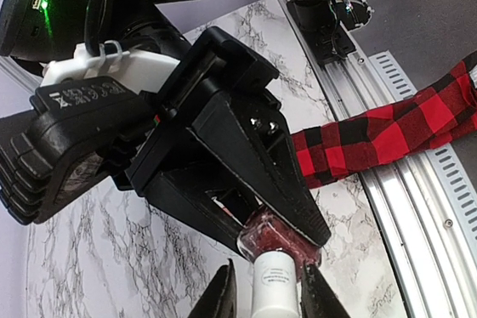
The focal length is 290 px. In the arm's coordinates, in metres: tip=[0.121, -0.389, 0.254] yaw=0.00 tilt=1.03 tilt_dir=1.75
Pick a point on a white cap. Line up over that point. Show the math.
White cap: at (274, 281)
Going straight down, the gripper lands at: (268, 277)
Offset right in the picture: about 0.004 m
Offset up in the picture: about -0.002 m
Picture right, in the arm's axes = (cos(yaw), sin(yaw)) = (cos(0.00), sin(0.00)) = (1.000, 0.000)
Picture up, in the arm's axes = (-sin(yaw), cos(yaw)) = (0.000, 1.000)
Move = offset right * picture right + offset up * picture up = 0.004 * (1.000, 0.000) + (-0.002) * (0.000, 1.000) = (0.004, -0.002) m
Goal = tip + move = (0.121, -0.389) + (0.004, -0.002) = (0.125, -0.391) m
Distance to move = sqrt(0.004^2 + (-0.002)^2) = 0.004 m
Already lined up (within 0.02 m)? 0.004 < 0.02, so yes
